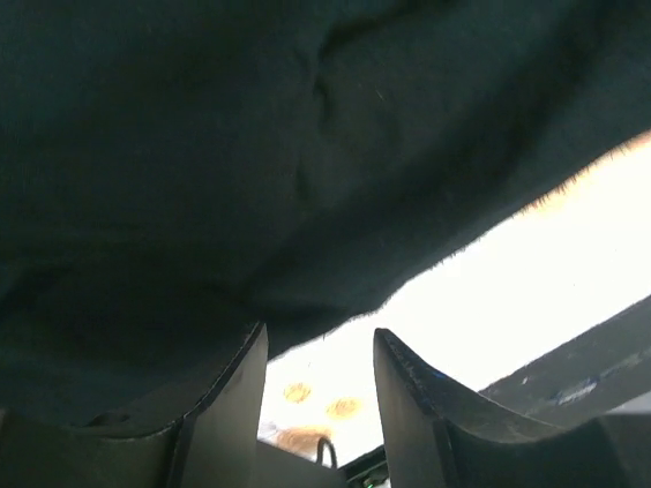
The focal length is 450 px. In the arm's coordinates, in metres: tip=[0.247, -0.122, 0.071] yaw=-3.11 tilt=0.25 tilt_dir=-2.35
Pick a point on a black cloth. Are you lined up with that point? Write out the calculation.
Black cloth: pixel (186, 166)
Going straight down, the gripper lands at: (299, 255)
Gap right in the picture ~ -0.037 m
Gap up in the picture ~ 0.041 m
Picture right, in the arm's axes = (cos(yaw), sin(yaw)) = (cos(-3.11), sin(-3.11)) = (-1.000, -0.032)
Picture up, in the arm's axes = (-sin(yaw), cos(yaw)) = (0.032, -1.000)
Move = gap right * picture right + gap up * picture up = -0.037 * (-1.000, -0.032) + 0.041 * (0.032, -1.000) = (0.038, -0.040) m
New position = tip + move = (0.247, -0.122) + (0.038, -0.040) = (0.285, -0.162) m
Distance to move = sqrt(0.038**2 + (-0.040)**2) = 0.055 m
Lined up (within 0.02 m)? 0.055 >= 0.02, so no
